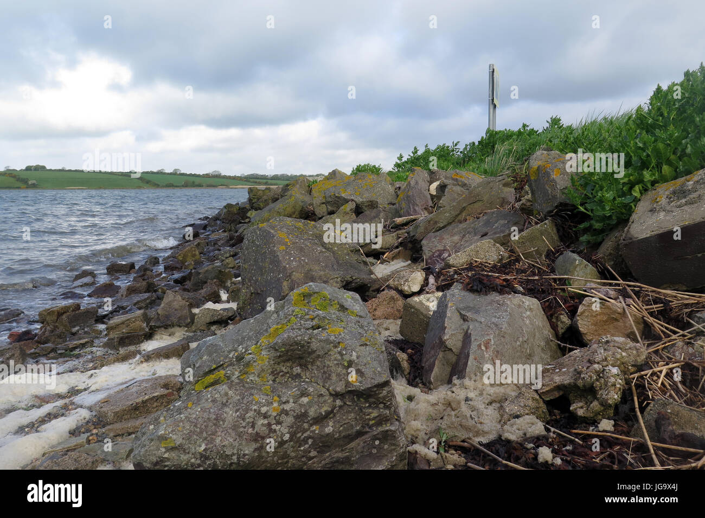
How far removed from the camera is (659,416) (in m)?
3.19

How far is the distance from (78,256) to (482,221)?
1812cm

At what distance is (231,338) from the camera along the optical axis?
151 inches

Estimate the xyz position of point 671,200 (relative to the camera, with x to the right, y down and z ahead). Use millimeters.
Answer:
(3456, -628, 4727)

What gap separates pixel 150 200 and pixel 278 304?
72.2m

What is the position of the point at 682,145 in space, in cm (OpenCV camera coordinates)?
(401, -138, 530)

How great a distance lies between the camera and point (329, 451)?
3156 millimetres

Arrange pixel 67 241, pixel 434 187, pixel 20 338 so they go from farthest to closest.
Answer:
1. pixel 67 241
2. pixel 434 187
3. pixel 20 338

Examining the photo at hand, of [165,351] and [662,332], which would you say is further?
[165,351]

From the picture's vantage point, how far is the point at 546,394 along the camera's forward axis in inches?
148

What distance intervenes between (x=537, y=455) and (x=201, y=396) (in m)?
2.49

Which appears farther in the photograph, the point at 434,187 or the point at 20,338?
the point at 434,187

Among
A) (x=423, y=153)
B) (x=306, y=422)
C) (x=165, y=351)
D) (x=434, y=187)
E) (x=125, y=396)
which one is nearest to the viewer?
(x=306, y=422)

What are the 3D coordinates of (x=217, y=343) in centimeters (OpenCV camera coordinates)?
(-119, 74, 384)

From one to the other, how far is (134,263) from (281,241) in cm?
1258

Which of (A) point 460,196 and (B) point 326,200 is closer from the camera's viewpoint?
(A) point 460,196

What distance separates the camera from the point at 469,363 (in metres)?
4.07

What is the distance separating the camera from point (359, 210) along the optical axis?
13148mm

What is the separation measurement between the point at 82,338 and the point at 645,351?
979cm

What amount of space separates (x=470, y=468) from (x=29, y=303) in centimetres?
1375

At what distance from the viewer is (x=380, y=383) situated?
3271mm

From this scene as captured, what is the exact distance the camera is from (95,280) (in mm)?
15188
